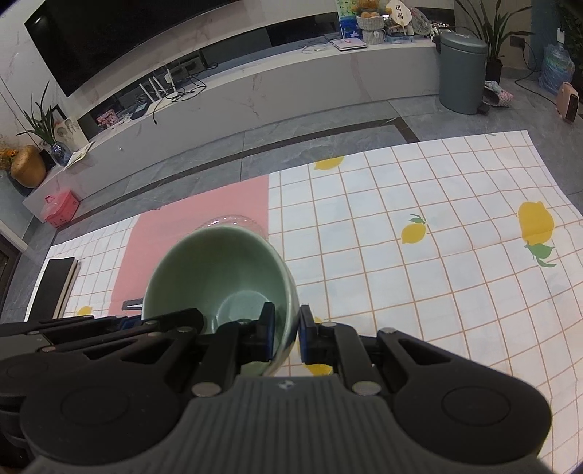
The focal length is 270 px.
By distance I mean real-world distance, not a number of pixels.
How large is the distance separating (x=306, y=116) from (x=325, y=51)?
378mm

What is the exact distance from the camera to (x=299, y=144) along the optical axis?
3.942 ft

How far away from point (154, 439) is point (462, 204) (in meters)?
0.422

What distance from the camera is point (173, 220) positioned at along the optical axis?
0.480 m

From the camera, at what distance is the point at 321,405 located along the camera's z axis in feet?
0.165

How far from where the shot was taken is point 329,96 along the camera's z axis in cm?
125.6

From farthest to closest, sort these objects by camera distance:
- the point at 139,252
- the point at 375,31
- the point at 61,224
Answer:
the point at 61,224, the point at 375,31, the point at 139,252

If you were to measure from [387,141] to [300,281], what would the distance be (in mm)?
977

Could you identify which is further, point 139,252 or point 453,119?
point 453,119

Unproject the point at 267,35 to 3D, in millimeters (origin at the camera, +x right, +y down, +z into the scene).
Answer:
(-115, -1187, 1208)

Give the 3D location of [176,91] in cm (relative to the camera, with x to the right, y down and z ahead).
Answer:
(-63.8, -88.0, 128.3)

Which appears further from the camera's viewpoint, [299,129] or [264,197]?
[299,129]

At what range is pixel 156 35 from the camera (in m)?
0.995

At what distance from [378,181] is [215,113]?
118.8cm

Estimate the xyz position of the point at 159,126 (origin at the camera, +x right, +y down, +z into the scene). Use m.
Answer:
(-0.712, -0.661, 1.289)

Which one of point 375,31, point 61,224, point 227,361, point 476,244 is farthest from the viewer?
point 61,224

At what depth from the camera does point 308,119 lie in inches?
51.58

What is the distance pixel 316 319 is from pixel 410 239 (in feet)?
0.517

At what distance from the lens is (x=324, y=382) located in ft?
0.190

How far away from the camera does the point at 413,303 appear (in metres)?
0.285

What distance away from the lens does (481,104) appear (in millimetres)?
1025

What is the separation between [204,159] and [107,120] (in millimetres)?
896

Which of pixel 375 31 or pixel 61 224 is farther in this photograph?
pixel 61 224
